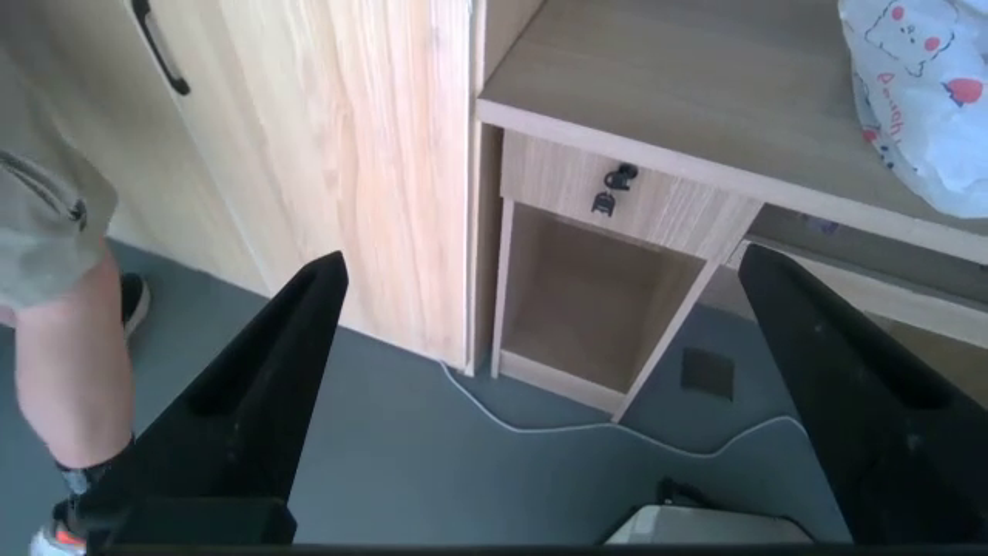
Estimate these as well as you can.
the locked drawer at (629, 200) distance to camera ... 56 centimetres
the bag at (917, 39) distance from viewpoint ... 44 centimetres
